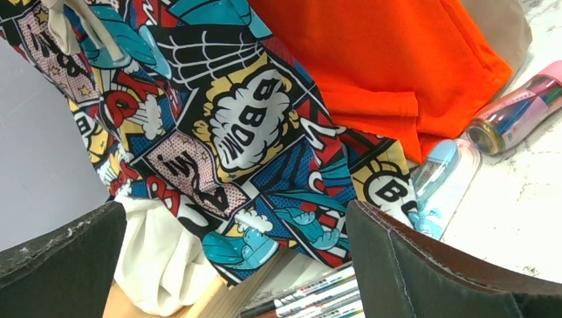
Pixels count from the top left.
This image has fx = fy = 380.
Input: Okay, the spot at pixel (x=240, y=198) versus the spot at pixel (x=39, y=293): which one's closer to the camera?
Output: spot at pixel (x=39, y=293)
Input: Okay, the spot at pixel (x=88, y=231) versus the spot at pixel (x=428, y=28): which one's closer to the camera?
Output: spot at pixel (x=88, y=231)
Input: What depth would a depth sensor at the camera report for the spot at pixel (x=142, y=155) in cm? Just the number.
Output: 44.3
Input: distance from camera to the spot at pixel (x=393, y=151) in cm? Just the number.
Output: 42.2
Input: Find out if the spot at pixel (x=518, y=90) is farther than 78 centimetres from the camera
Write 1 for yes and 0 for no.
Output: 0
Input: Based on this photo, what's the distance between the spot at pixel (x=240, y=198) and the spot at pixel (x=518, y=90) in cm? Just the number.
Output: 32.3
